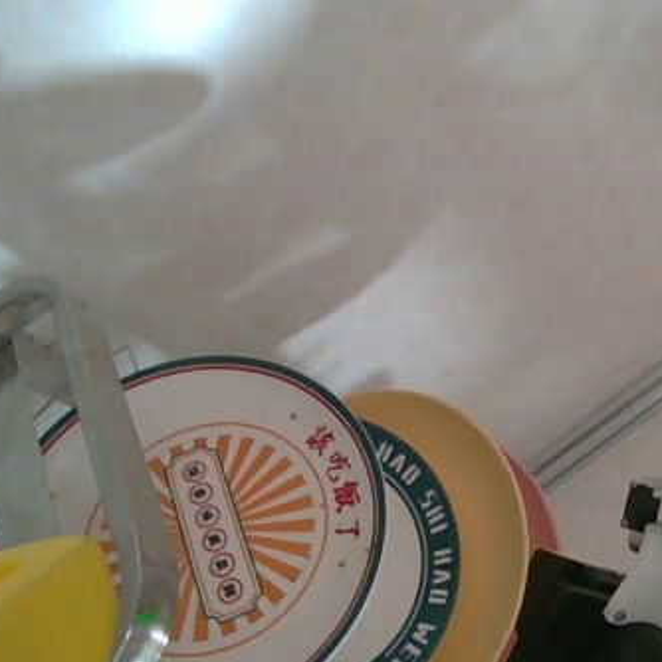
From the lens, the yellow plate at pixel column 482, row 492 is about forty-three centimetres away.
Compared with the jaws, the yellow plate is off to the right.
